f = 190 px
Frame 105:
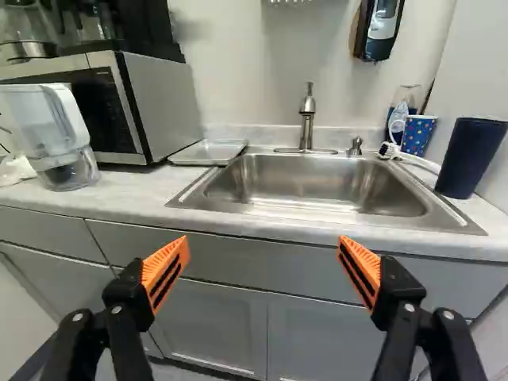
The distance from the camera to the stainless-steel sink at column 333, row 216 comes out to 376mm.
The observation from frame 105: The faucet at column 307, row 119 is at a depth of 717mm.
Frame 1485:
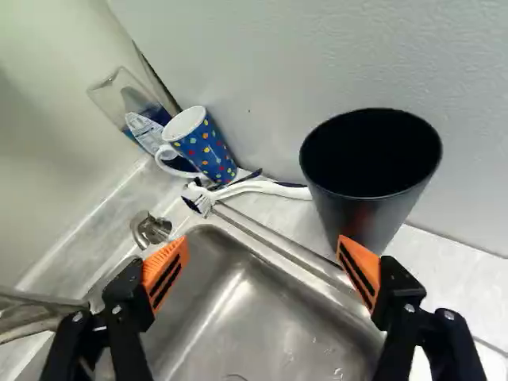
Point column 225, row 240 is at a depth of 383mm.
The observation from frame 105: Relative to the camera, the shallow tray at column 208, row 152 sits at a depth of 769mm.
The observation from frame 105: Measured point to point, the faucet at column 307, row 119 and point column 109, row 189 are 678mm apart.
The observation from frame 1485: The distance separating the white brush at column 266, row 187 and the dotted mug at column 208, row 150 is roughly 122mm.
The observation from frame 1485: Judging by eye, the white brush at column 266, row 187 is 343mm from the camera.
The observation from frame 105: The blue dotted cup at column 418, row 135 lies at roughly 619mm from the camera.
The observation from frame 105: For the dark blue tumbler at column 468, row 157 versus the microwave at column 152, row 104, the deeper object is the microwave.
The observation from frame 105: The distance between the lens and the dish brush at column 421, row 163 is 596mm.
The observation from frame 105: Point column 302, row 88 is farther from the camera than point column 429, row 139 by 140mm.
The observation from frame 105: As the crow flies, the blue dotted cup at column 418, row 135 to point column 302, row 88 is 456mm.
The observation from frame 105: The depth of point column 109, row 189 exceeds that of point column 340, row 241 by 327mm.
